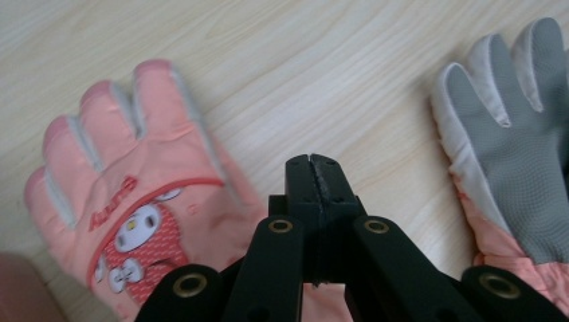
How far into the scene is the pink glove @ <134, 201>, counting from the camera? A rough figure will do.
Around 15cm.
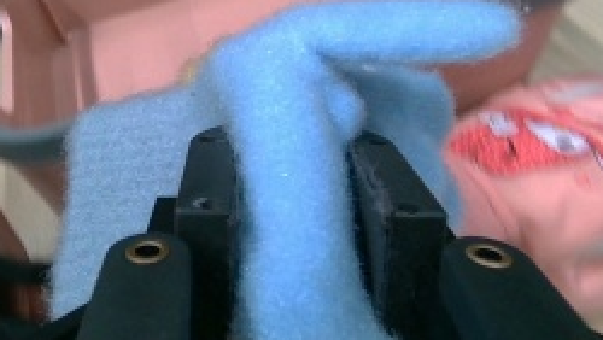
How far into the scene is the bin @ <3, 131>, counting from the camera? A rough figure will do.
Around 18cm.
